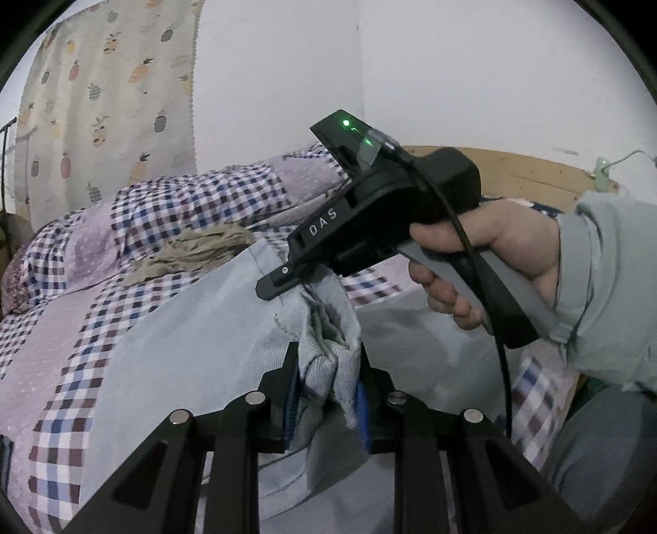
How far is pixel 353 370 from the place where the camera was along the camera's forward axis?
0.096 m

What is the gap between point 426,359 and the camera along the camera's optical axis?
30.4 centimetres

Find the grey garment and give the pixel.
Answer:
[197,349]

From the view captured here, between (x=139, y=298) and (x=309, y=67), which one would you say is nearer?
(x=139, y=298)

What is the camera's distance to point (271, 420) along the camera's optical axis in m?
0.071

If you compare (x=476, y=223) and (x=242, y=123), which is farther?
(x=242, y=123)

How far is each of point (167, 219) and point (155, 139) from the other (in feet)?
2.143

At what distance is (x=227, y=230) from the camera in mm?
661

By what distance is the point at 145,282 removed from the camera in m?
0.540

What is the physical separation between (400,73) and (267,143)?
2.968 feet

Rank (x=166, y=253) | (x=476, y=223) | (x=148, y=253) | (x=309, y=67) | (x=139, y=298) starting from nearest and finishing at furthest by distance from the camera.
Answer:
1. (x=476, y=223)
2. (x=139, y=298)
3. (x=166, y=253)
4. (x=148, y=253)
5. (x=309, y=67)

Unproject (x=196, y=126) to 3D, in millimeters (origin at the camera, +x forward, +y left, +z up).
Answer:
(999, 659, 824)

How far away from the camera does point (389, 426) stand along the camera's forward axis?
6.9 centimetres

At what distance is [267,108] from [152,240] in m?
0.979

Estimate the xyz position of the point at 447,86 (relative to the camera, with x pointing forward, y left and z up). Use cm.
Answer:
(85.4, -60.8, 98.8)

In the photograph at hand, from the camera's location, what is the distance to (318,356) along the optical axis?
0.097 metres

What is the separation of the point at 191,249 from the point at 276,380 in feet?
2.128

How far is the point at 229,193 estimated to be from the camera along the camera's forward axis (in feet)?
2.655
